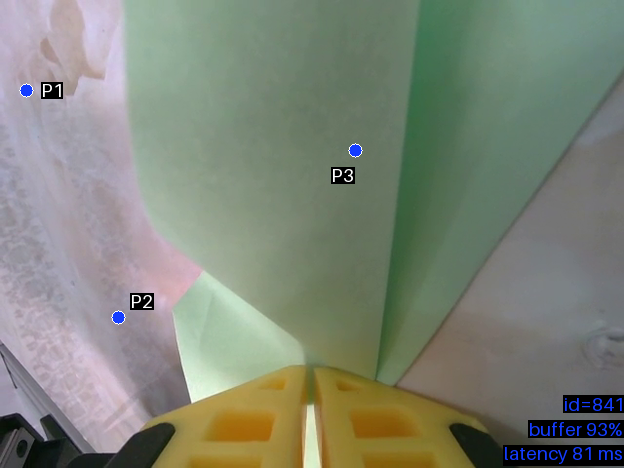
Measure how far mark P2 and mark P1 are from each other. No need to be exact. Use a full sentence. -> Going straight from mark P2 to mark P1 covers 0.10 metres.
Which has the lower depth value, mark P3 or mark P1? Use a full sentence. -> Between mark P3 and mark P1, the lens is nearest to mark P3.
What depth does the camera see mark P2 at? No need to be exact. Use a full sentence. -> From the viewpoint of this photo, mark P2 is 0.17 metres away.
